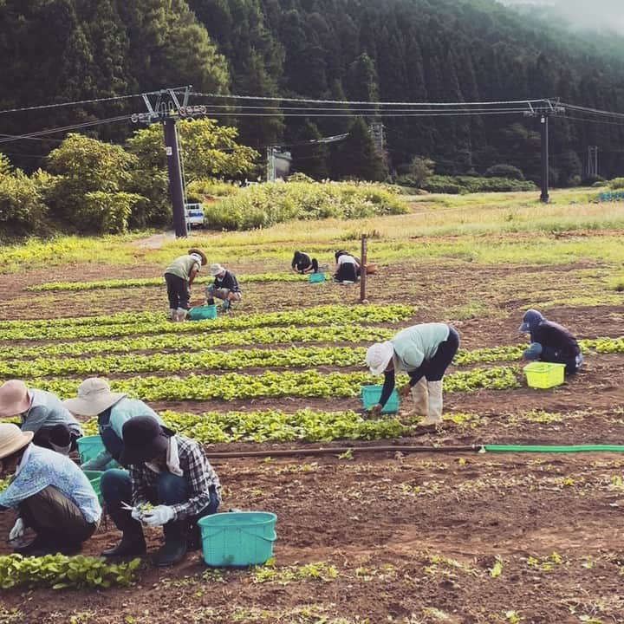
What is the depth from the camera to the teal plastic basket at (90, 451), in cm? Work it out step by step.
Edges: (78, 453), (103, 444)
True size parallel to the image plane: about 25.6 cm
Size in pixels = sqrt((103 - 78)^2 + (453 - 444)^2) = 27 px
Focal length: about 750 px
Depth = focal length * true size / size in pixels = 750 * 25.6 / 27 = 711.1 cm
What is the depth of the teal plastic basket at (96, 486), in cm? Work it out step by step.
Edges: (84, 470), (102, 504)
True size parallel to the image plane: about 32.8 cm
Size in pixels = sqrt((102 - 84)^2 + (504 - 470)^2) = 38 px
Depth = focal length * true size / size in pixels = 750 * 32.8 / 38 = 647.4 cm
